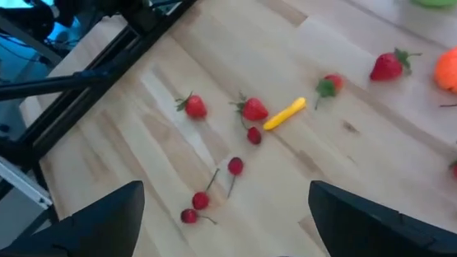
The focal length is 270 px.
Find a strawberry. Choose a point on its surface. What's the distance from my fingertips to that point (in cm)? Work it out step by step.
Where the fingertips would meet: pixel (235, 192), depth ≈ 10.9 cm
Strawberry: pixel (392, 63), depth ≈ 31.1 cm
Ahead = object depth − fingertip depth = 31.1 − 10.9 = 20.2 cm
Right of the fingertips ≈ 20.4 cm
Down from the fingertips ≈ -11.5 cm
Straight-line distance = √(ahead² + right² + down²) = √(20.2² + 20.4² + (-11.5)²) = 30.9 cm
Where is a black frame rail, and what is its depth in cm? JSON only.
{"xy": [82, 86], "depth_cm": 49.8}
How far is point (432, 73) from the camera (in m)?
0.315
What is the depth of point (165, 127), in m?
0.450
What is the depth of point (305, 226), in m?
0.321
